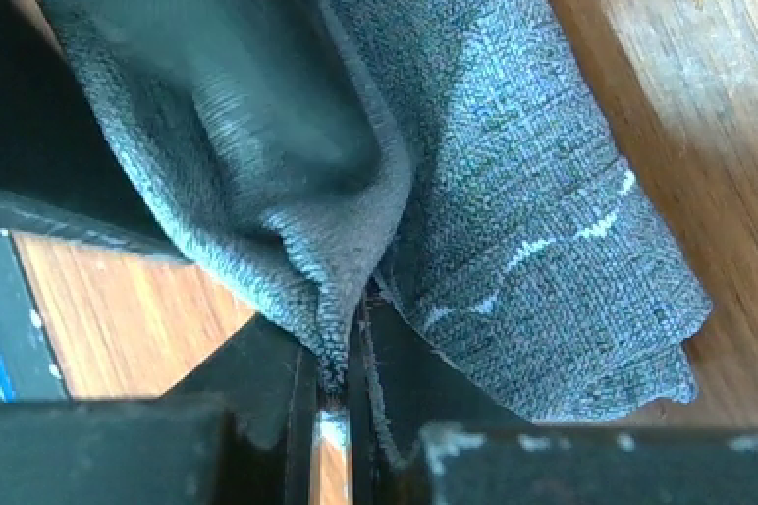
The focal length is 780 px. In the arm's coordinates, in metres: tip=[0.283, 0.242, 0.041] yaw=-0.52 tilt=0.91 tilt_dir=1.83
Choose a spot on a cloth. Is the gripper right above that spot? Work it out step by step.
Cloth: at (507, 226)
Spot straight below the gripper: (428, 232)
Gap right in the image ≈ 0.034 m
Gap up in the image ≈ 0.016 m
Image right, in the arm's axes = (cos(yaw), sin(yaw)) = (cos(-0.52), sin(-0.52)) = (0.868, -0.497)
Image up, in the arm's axes = (-sin(yaw), cos(yaw)) = (0.497, 0.868)
Move = gap right · image right + gap up · image up = 0.034 · (0.868, -0.497) + 0.016 · (0.497, 0.868) = (0.037, -0.003) m
Goal = tip + move = (0.283, 0.242) + (0.037, -0.003) = (0.320, 0.239) m
Length of the move = √(0.037² + (-0.003)²) = 0.037 m
Lined up (within 0.02 m)? 0.037 ≥ 0.02, so no
